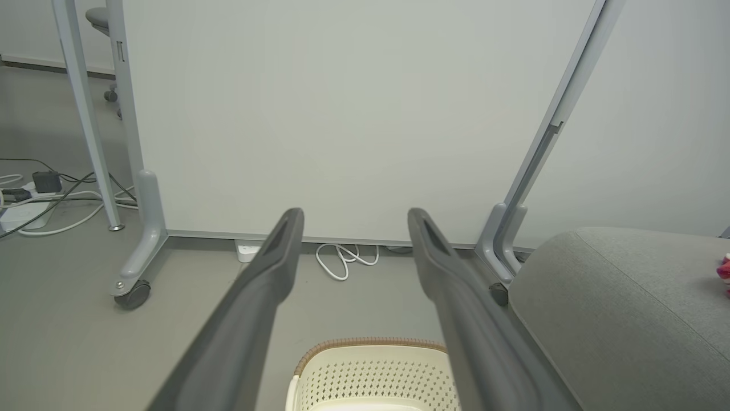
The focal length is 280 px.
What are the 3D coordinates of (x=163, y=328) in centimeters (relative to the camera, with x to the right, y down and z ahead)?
(-42.0, 27.5, 56.2)

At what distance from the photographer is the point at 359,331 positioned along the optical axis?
647 mm

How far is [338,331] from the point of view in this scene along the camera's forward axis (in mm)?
637

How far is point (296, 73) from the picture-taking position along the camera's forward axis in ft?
1.906

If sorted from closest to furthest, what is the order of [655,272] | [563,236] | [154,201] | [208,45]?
[655,272], [208,45], [563,236], [154,201]

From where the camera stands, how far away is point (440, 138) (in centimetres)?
70.9

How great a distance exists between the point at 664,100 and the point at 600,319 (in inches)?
28.67

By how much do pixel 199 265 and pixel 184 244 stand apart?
10.3 centimetres

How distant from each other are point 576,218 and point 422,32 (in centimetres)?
81.3

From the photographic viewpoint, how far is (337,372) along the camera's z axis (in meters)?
0.471

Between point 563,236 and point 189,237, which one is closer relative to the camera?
point 563,236

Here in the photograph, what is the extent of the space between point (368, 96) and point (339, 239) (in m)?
0.405

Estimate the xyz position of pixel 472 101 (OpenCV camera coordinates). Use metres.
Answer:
(0.258, -0.231, 0.674)

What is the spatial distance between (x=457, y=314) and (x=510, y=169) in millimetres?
836

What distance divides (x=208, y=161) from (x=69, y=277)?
42.7 centimetres

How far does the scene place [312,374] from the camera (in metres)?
0.441

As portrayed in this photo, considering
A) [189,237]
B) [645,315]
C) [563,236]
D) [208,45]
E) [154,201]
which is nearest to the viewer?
[645,315]

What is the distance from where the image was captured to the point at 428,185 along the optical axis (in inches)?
30.41

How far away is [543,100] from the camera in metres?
0.703

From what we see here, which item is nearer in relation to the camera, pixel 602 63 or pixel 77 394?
pixel 77 394

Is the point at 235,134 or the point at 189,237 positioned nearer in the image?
the point at 235,134

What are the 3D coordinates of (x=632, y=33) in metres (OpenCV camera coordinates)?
(0.651, -0.399, 0.643)

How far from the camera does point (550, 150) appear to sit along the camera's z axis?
783 mm
